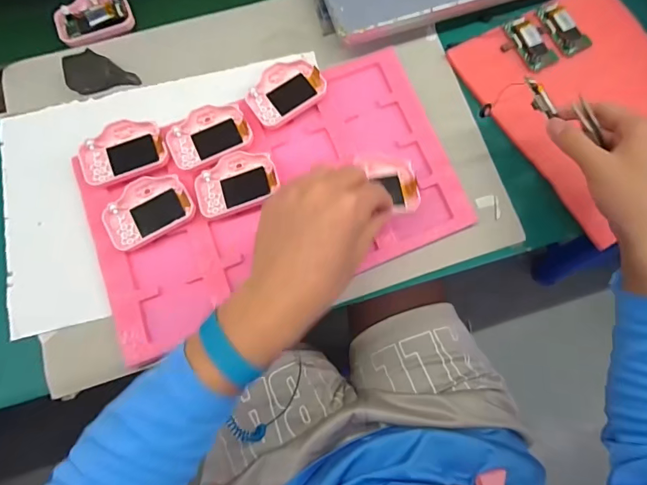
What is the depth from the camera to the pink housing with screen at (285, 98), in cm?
45.9
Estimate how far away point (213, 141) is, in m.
0.433
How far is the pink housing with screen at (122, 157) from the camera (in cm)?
43.6
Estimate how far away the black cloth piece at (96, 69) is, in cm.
45.8
